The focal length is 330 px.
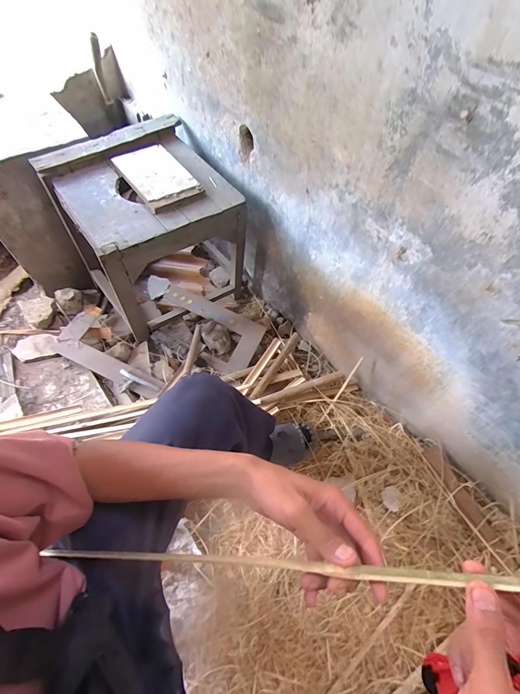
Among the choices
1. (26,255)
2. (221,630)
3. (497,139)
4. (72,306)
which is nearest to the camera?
(497,139)

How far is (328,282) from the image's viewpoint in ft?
2.936

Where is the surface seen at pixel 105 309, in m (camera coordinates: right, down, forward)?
(-0.560, -0.136, 1.184)

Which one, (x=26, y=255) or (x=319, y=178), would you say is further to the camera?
(x=26, y=255)

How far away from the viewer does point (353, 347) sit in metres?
1.000

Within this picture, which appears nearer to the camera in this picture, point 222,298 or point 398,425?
point 398,425

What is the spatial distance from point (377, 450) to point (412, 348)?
32.2 centimetres

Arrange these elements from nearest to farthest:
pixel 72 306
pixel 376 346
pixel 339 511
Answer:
pixel 339 511 < pixel 376 346 < pixel 72 306

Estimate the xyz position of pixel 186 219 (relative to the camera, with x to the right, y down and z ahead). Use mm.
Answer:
(-186, -323, 830)

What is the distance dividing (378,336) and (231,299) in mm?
598

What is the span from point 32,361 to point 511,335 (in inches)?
49.76

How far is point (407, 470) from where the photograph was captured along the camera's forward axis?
34.70 inches

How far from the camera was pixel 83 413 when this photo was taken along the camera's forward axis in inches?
36.78

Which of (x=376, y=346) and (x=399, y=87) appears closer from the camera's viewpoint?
(x=399, y=87)

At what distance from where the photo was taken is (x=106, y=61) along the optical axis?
1289mm

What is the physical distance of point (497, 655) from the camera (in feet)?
0.721

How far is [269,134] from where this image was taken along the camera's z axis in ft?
2.538

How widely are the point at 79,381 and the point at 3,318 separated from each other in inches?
15.21

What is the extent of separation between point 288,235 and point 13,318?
967 millimetres

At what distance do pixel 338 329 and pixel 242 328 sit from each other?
32.4 cm

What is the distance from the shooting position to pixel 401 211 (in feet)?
2.038

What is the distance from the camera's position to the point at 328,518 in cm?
32.7

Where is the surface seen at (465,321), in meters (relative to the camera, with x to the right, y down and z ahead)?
(0.404, -0.049, 0.642)
